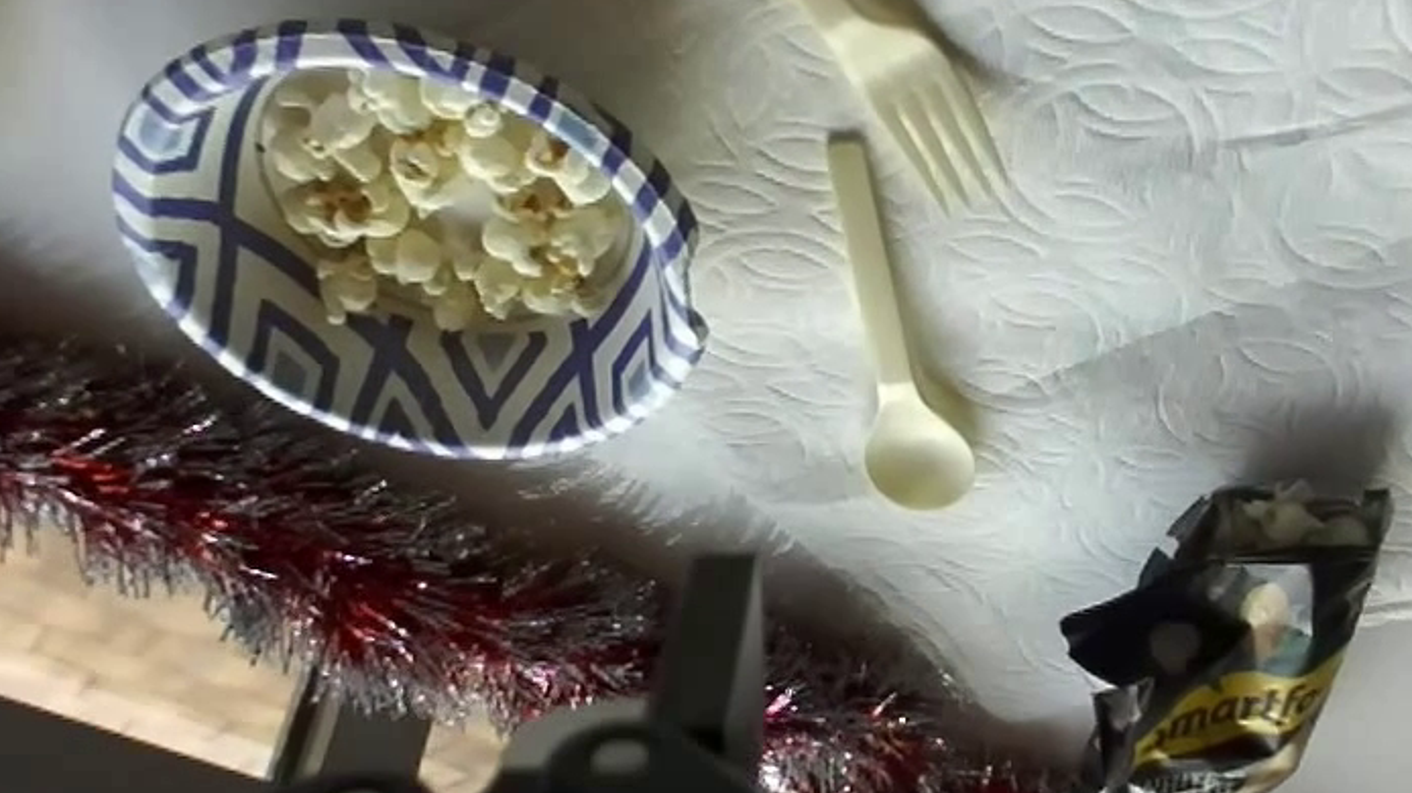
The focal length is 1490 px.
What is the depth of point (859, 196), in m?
0.393
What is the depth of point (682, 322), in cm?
38.9
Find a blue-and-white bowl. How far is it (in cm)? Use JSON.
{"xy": [527, 389], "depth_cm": 43.0}
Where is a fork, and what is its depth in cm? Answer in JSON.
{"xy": [900, 70], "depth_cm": 36.3}
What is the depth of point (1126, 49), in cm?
35.6
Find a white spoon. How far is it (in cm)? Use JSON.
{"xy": [918, 456], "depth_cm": 47.3}
